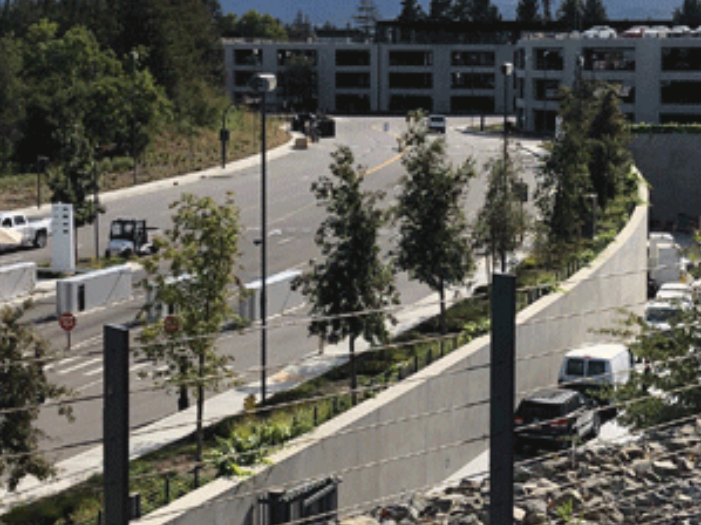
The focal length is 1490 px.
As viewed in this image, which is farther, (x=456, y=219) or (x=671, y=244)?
(x=671, y=244)

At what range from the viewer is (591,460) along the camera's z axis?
9.34m

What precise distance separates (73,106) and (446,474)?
60558 millimetres

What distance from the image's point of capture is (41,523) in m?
20.3

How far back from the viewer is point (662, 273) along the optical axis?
1997 inches

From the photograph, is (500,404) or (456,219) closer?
(500,404)

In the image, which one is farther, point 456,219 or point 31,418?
point 456,219

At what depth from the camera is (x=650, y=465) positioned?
26.7 ft

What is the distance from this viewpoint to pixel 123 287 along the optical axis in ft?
149

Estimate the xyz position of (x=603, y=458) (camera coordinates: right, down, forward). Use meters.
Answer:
(1.58, 1.22, 9.20)

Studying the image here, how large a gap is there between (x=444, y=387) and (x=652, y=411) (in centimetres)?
1092

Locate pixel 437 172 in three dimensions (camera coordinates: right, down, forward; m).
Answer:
(2.15, -2.22, 36.67)

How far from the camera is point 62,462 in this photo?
77.9ft

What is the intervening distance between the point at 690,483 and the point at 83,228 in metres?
55.3

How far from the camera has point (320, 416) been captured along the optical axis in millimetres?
23381

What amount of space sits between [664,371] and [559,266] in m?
30.1

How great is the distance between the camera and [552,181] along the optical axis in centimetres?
5288

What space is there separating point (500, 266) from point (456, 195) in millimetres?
6281

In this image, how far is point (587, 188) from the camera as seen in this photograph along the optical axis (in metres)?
50.7

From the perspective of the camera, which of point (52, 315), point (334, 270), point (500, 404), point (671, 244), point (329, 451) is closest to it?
point (500, 404)

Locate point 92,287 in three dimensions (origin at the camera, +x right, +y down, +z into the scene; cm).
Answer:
(-747, 72, 4410)

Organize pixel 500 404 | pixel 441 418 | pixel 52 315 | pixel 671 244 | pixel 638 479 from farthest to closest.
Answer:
1. pixel 671 244
2. pixel 52 315
3. pixel 441 418
4. pixel 638 479
5. pixel 500 404

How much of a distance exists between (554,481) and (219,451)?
13.8 m
